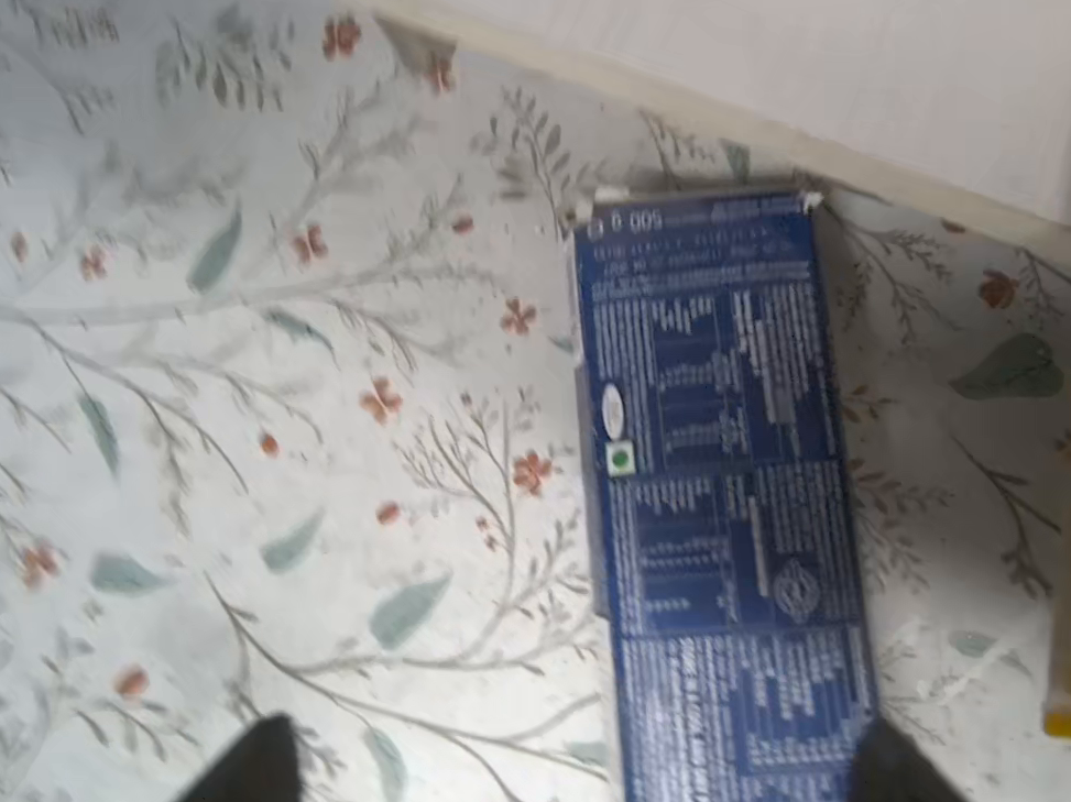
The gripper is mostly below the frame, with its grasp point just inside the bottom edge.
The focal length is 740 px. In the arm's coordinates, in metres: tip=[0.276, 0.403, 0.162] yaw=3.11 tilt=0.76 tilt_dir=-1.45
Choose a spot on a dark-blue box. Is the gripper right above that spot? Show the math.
Dark-blue box: pixel (735, 498)
Spot straight below the gripper: (627, 663)
Gap right in the picture: about 0.031 m
Gap up in the picture: about 0.040 m
Picture right, in the arm's axes = (cos(yaw), sin(yaw)) = (cos(3.11), sin(3.11)) = (-1.000, 0.032)
Picture up, in the arm's axes = (-sin(yaw), cos(yaw)) = (-0.032, -1.000)
Move = gap right * picture right + gap up * picture up = 0.031 * (-1.000, 0.032) + 0.040 * (-0.032, -1.000) = (-0.032, -0.039) m
Goal = tip + move = (0.276, 0.403) + (-0.032, -0.039) = (0.244, 0.364) m
Length of the move = sqrt((-0.032)^2 + (-0.039)^2) = 0.050 m
Lined up (within 0.02 m)? 0.050 >= 0.02, so no
